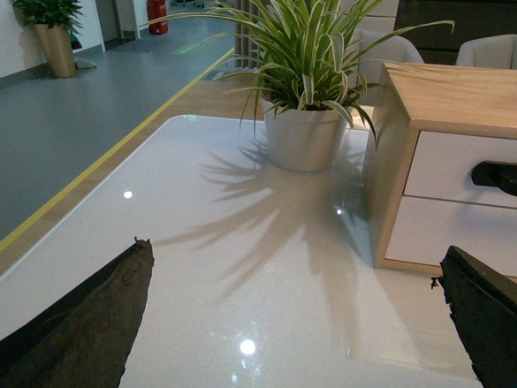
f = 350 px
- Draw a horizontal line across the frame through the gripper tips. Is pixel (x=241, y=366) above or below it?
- below
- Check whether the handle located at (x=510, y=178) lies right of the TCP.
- yes
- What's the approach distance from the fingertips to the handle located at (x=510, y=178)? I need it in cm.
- 22.7 cm
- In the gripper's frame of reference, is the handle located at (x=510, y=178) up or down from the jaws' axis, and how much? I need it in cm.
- 10.4 cm down
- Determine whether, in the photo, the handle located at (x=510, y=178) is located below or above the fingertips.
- above
